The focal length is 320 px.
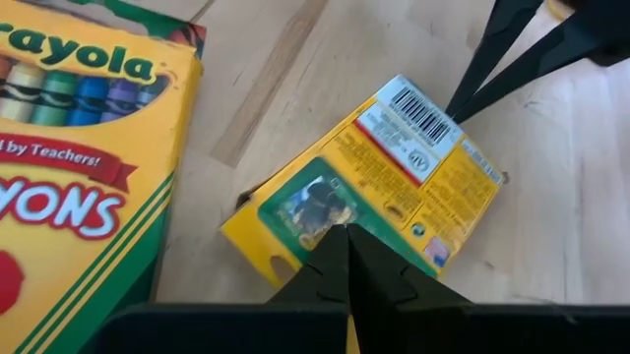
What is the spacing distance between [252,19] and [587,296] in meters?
0.21

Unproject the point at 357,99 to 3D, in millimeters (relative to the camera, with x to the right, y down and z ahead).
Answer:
(19, -38, 151)

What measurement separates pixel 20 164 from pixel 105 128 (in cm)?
2.1

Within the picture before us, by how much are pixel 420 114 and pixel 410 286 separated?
0.10 metres

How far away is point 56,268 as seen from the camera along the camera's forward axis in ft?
0.26

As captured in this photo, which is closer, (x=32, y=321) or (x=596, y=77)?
(x=32, y=321)

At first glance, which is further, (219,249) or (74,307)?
(219,249)

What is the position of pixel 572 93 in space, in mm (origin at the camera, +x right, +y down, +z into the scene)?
(182, -62, 226)

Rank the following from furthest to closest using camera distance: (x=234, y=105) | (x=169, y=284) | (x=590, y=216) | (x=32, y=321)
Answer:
(x=590, y=216)
(x=234, y=105)
(x=169, y=284)
(x=32, y=321)

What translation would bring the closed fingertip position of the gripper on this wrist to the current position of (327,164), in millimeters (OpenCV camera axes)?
(-7, -25, 8)

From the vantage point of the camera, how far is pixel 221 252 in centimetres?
10.5

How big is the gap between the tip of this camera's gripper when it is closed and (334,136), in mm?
39

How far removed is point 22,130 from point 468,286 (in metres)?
0.16

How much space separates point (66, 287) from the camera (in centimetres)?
7.8

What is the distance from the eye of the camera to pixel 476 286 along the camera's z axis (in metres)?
0.14

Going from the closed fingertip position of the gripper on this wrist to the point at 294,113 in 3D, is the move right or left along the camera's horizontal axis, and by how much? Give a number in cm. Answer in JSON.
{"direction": "left", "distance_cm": 2.0}

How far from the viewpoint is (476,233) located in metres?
0.15

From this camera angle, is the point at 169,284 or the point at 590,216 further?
the point at 590,216

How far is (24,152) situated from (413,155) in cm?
12.6

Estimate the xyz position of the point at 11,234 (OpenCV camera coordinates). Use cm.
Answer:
(-7.5, 1.3, 7.7)

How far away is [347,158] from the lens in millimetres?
121

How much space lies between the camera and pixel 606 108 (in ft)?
0.77

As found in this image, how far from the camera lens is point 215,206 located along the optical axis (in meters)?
0.11

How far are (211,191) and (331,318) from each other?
86mm

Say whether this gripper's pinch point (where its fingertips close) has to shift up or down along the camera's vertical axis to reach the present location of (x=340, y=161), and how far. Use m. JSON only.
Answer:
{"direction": "up", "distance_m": 0.026}

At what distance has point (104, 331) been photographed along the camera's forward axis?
36 mm

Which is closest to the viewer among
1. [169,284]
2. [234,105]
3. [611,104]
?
[169,284]
